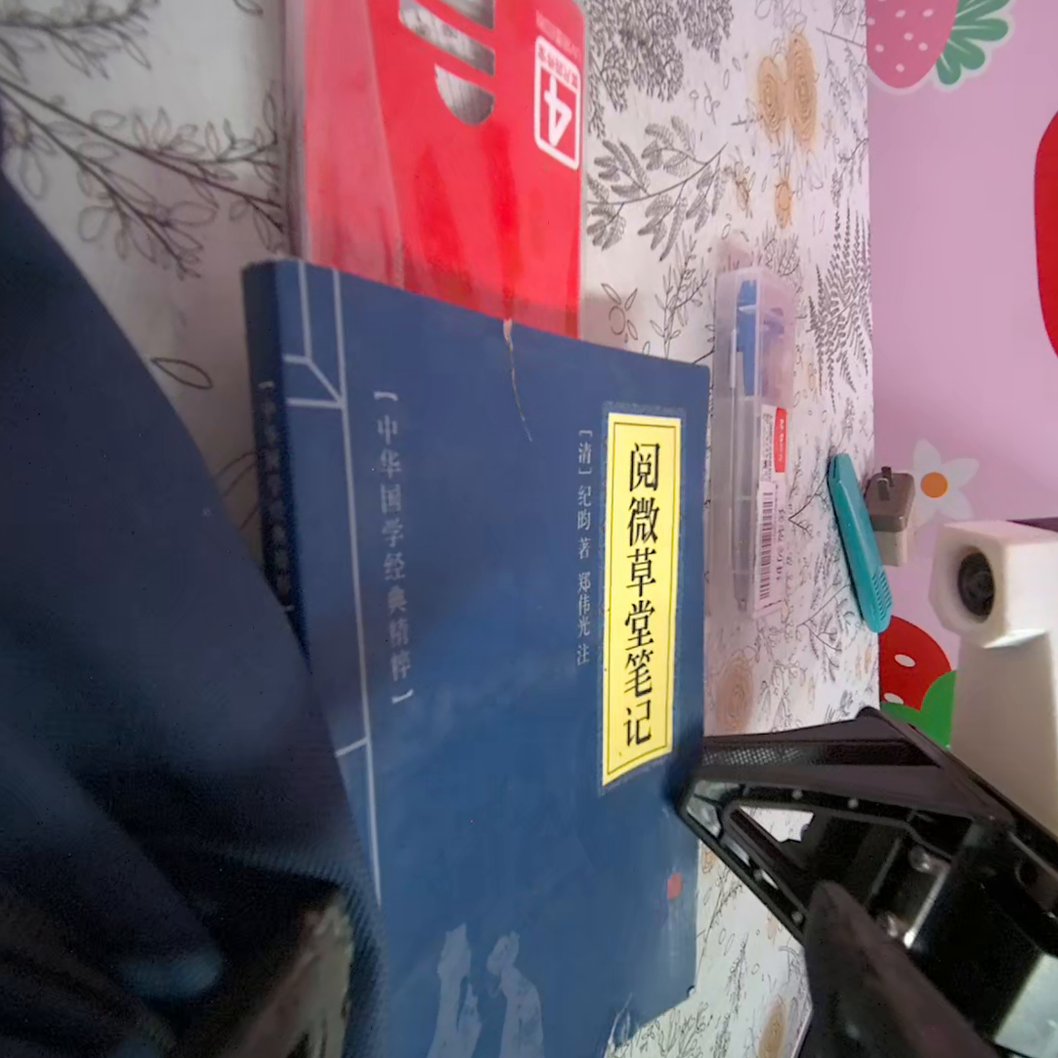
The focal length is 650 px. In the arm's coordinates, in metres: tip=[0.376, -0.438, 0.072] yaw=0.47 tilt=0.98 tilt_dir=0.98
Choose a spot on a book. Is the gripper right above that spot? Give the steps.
Book: at (481, 456)
Spot straight below the gripper: (412, 847)
Error right in the picture ≈ 0.017 m
Error up in the picture ≈ 0.065 m
Picture right, in the arm's axes = (cos(yaw), sin(yaw)) = (cos(0.47), sin(0.47)) = (0.892, 0.453)
Picture up, in the arm's axes = (-sin(yaw), cos(yaw)) = (-0.453, 0.892)
Move = error right × picture right + error up × picture up = 0.017 × (0.892, 0.453) + 0.065 × (-0.453, 0.892) = (-0.014, 0.066) m
New position = tip + move = (0.376, -0.438) + (-0.014, 0.066) = (0.362, -0.372) m
Length of the move = √((-0.014)² + 0.066²) = 0.067 m
Lined up (within 0.02 m)? 0.067 ≥ 0.02, so no
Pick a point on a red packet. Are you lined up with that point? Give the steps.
Red packet: at (435, 33)
Spot straight below the gripper: (412, 847)
Error right in the picture ≈ 0.020 m
Error up in the picture ≈ 0.145 m
Picture right, in the arm's axes = (cos(yaw), sin(yaw)) = (cos(0.47), sin(0.47)) = (0.892, 0.453)
Picture up, in the arm's axes = (-sin(yaw), cos(yaw)) = (-0.453, 0.892)
Move = error right × picture right + error up × picture up = 0.020 × (0.892, 0.453) + 0.145 × (-0.453, 0.892) = (-0.048, 0.138) m
New position = tip + move = (0.376, -0.438) + (-0.048, 0.138) = (0.328, -0.300) m
Length of the move = √((-0.048)² + 0.138²) = 0.146 m
Lined up (within 0.02 m)? 0.146 ≥ 0.02, so no
